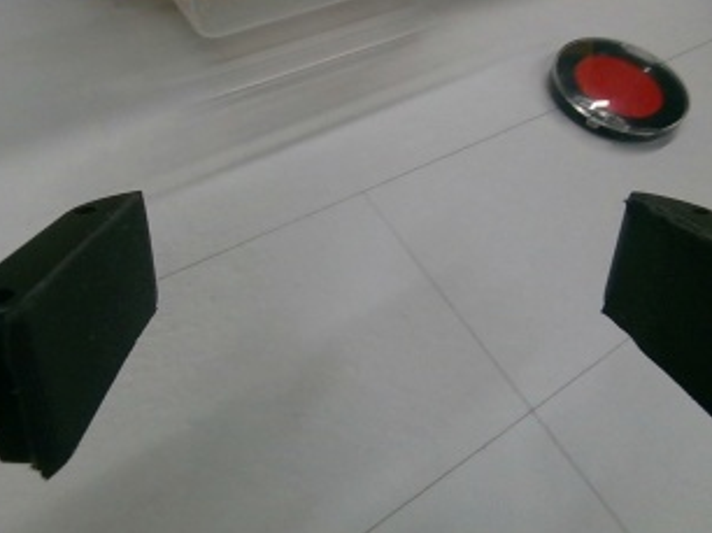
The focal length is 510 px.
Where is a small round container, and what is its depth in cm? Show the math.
Position in the image: (617, 89)
Edges: (552, 69), (684, 113)
Span in the image = √((684 - 552)² + (113 - 69)²) = 139 px
Real span ≈ 6.0 cm
Distance from the camera = focal length · real span / span in the image = 510 · 6.0 / 139 = 22.0 cm
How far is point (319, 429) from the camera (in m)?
0.139
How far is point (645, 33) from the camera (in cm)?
26.3
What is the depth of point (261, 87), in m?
0.208
